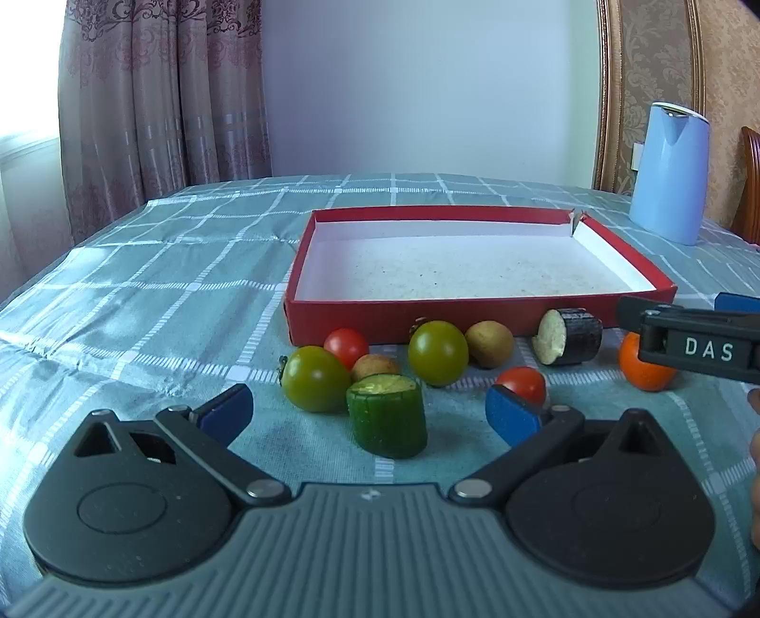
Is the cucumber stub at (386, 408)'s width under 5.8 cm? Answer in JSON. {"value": true}
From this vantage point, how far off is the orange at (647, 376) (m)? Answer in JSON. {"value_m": 0.164}
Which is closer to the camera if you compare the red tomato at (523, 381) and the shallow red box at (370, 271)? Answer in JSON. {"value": "red tomato"}
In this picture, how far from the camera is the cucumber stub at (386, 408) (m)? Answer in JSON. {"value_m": 0.138}
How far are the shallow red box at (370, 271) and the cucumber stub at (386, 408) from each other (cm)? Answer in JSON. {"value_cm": 18.5}
